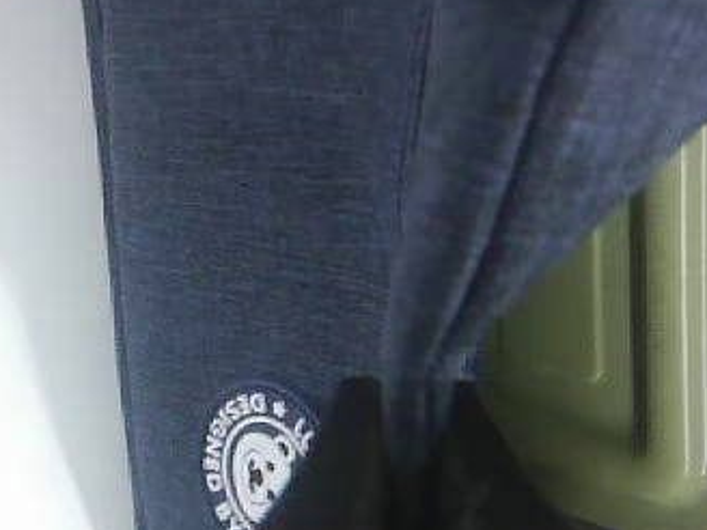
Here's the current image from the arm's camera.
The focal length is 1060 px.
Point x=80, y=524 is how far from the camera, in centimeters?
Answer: 26.9 cm
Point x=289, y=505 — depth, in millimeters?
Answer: 92 mm
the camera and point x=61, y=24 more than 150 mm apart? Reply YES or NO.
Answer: YES
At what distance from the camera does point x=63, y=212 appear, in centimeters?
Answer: 24.9 cm
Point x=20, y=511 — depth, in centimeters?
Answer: 26.0 cm
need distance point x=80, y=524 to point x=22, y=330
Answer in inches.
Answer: 2.1 in
